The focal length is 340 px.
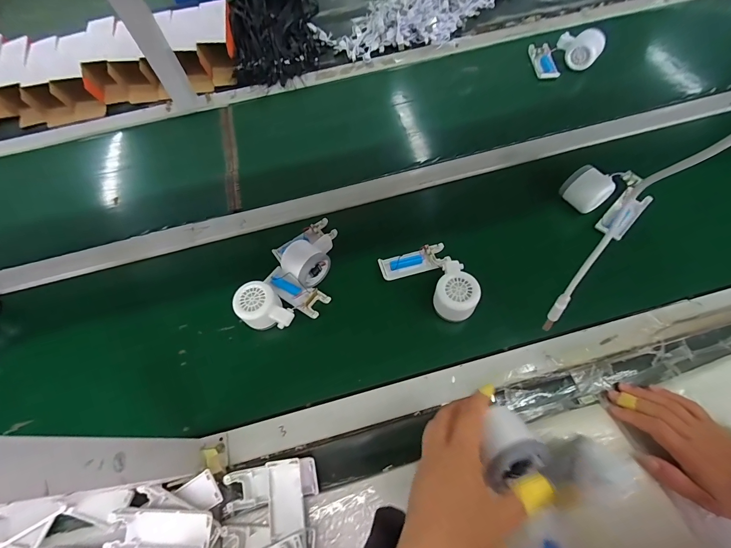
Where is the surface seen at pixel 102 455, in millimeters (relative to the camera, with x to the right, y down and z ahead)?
(-216, 150, 279)

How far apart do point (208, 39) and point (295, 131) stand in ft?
0.906

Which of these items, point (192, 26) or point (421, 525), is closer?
point (421, 525)

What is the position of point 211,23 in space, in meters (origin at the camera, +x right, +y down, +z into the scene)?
(-0.339, -0.551, 0.746)

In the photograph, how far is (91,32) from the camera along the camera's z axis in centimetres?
78.6

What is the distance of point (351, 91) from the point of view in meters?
0.744

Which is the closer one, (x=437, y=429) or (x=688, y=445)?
(x=437, y=429)

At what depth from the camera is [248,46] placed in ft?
2.519

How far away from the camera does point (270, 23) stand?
0.805 metres

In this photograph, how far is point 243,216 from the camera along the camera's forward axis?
0.584 meters

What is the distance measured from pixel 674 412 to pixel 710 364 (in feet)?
0.366

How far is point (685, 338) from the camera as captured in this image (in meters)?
0.444

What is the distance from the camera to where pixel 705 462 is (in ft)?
1.184

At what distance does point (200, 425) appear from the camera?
45.9cm

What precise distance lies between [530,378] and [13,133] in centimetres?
113.1

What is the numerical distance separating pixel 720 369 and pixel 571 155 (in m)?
0.352

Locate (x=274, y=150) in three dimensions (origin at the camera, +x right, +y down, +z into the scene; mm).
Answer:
(-190, -257, 704)

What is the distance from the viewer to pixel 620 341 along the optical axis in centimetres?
45.4

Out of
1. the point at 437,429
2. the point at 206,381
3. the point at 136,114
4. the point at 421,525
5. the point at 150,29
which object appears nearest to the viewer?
the point at 421,525

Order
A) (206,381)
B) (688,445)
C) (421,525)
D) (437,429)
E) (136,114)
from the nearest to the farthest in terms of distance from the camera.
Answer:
(421,525) < (437,429) < (688,445) < (206,381) < (136,114)

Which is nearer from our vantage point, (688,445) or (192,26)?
(688,445)

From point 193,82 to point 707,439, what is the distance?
103.6cm

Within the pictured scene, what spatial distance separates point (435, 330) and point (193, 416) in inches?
15.09
